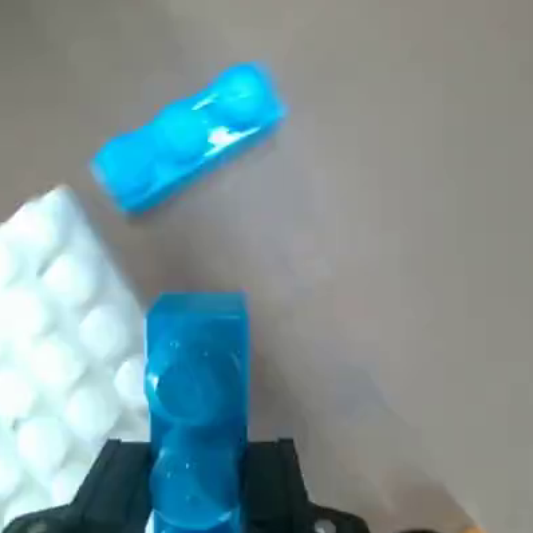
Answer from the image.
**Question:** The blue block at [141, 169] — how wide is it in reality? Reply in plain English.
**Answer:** The width of the blue block at [141, 169] is 3.6 centimetres.

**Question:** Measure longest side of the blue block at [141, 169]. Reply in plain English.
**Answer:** Measured end to end, the blue block at [141, 169] is approximately 9.2 centimetres.

